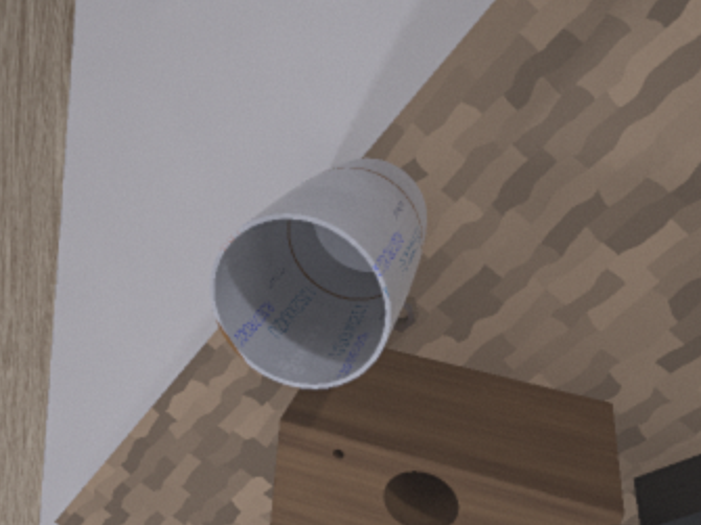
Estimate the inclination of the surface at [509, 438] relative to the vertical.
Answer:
0°
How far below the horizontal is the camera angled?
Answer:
64°
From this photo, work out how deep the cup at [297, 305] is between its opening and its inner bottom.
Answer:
3.9 in
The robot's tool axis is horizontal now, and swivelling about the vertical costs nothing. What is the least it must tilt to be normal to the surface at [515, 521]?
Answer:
90°
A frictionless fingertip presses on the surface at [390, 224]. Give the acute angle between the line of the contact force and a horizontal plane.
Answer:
1°
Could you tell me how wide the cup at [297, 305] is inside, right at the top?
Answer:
2.4 in
